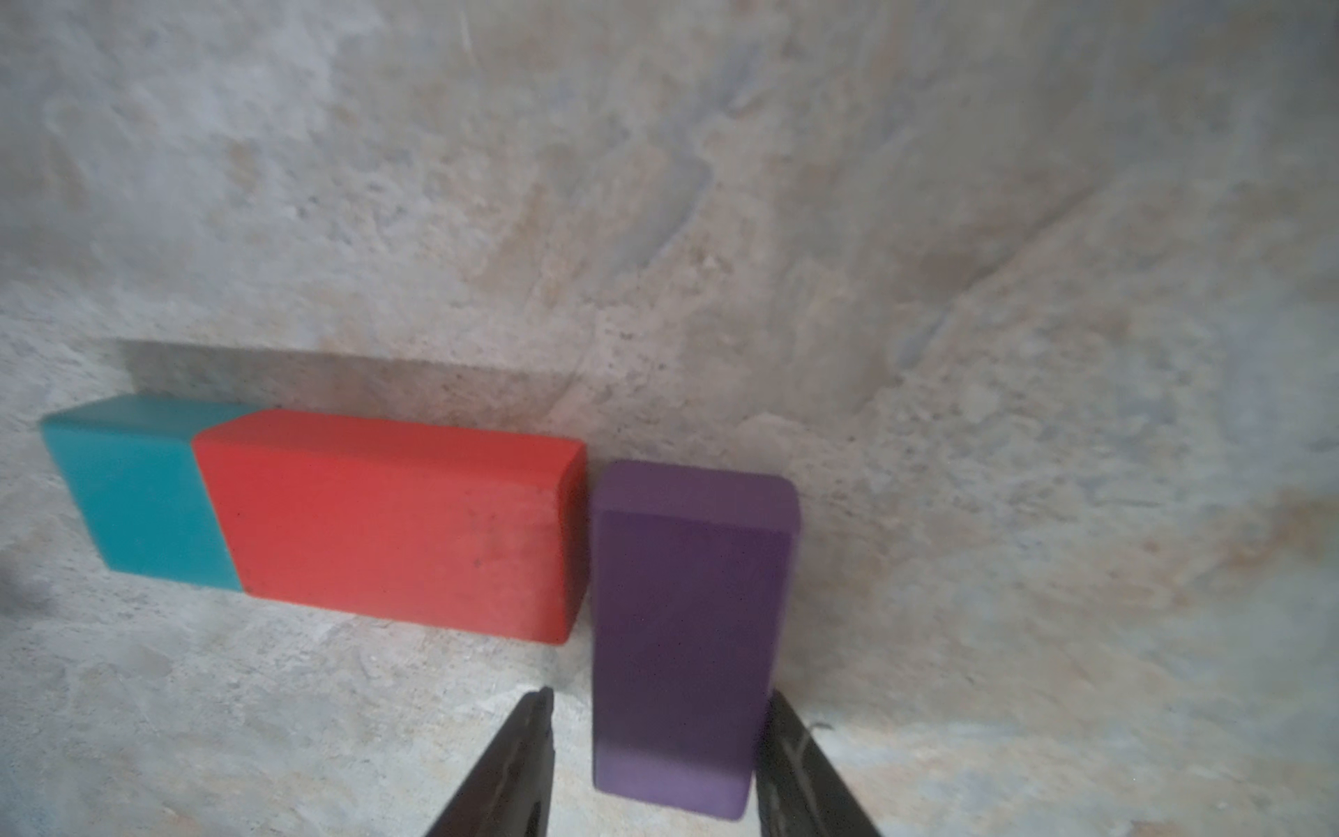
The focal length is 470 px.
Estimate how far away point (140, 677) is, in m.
0.135
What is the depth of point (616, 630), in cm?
7.5
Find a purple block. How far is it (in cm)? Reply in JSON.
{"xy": [687, 616], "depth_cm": 7.2}
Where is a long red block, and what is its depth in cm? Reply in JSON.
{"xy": [391, 522], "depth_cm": 7.4}
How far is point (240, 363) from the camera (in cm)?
8.8
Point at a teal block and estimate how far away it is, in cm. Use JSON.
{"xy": [137, 493], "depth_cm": 8.1}
